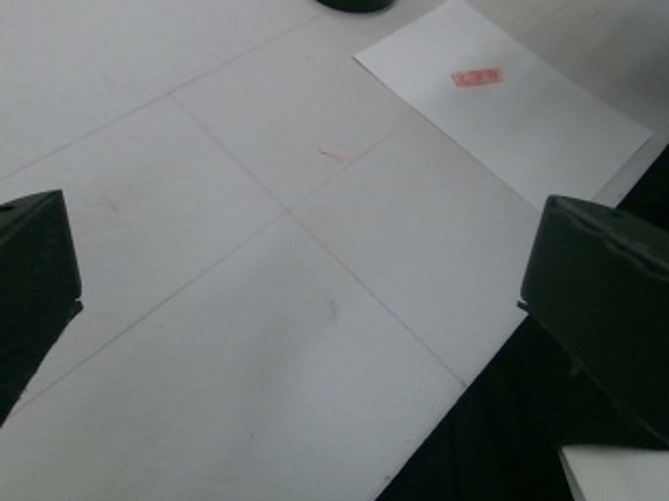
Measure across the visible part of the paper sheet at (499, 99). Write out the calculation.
Actual span ≈ 14.9 cm
Endpoints: (405, 28), (609, 181)
Apparent span = √((609 - 405)² + (181 - 28)²) = 255 px
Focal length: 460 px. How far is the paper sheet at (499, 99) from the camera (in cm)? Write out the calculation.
Distance = focal length · actual span / apparent span = 460 · 14.9 / 255 = 26.9 cm
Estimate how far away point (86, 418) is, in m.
0.16
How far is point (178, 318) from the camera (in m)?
0.18
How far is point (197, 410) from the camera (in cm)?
16.8
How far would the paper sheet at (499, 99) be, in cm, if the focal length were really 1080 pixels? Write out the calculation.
Distance = focal length · actual span / apparent span = 1080 · 14.9 / 255 = 63.1 cm
